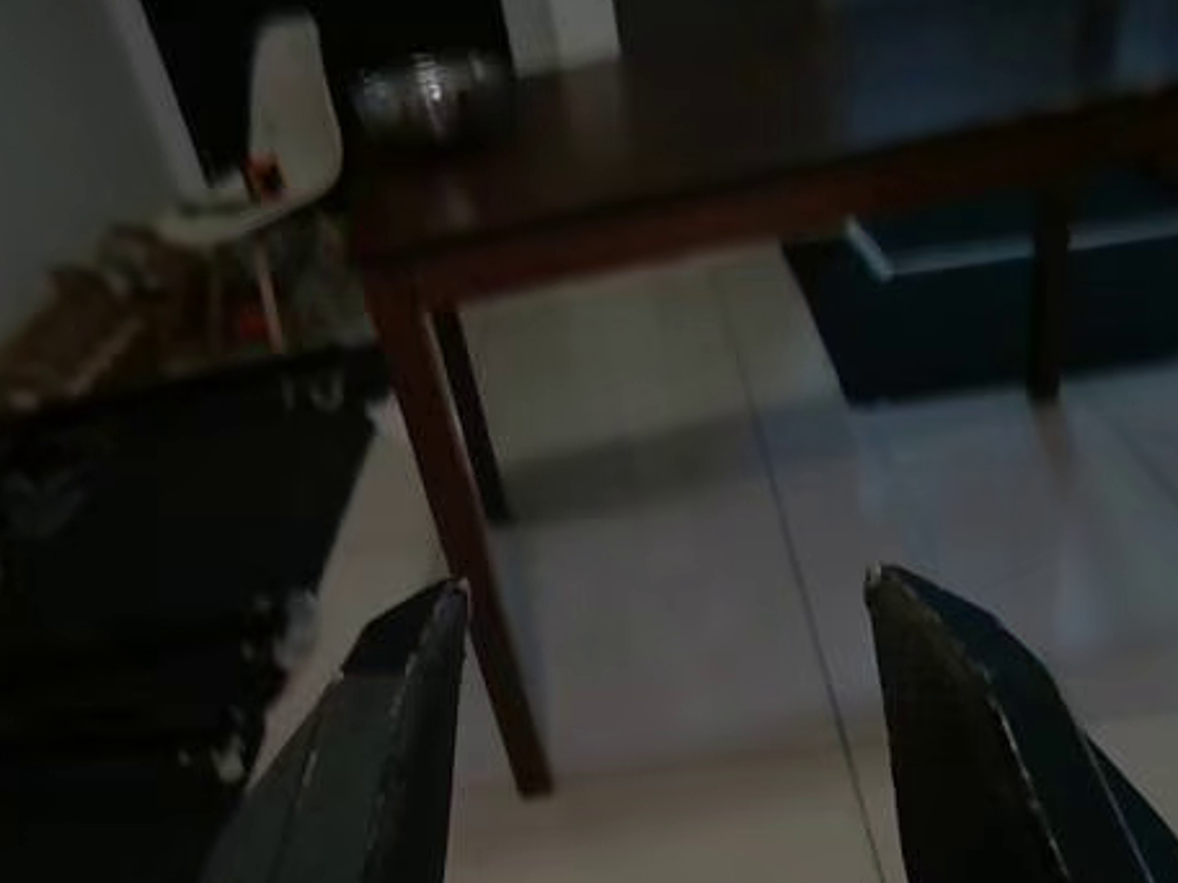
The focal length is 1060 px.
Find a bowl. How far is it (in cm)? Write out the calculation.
Position in the image: (430, 101)
Opposite edges: (352, 99), (510, 99)
Size in pixels = 510 - 352 = 158 px
Physical size ≈ 15.1 cm
Depth = focal length * physical size / size in pixels = 1060 * 15.1 / 158 = 101.3 cm
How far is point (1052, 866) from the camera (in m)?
0.071
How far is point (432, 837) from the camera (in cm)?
9.0
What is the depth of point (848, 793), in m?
1.035
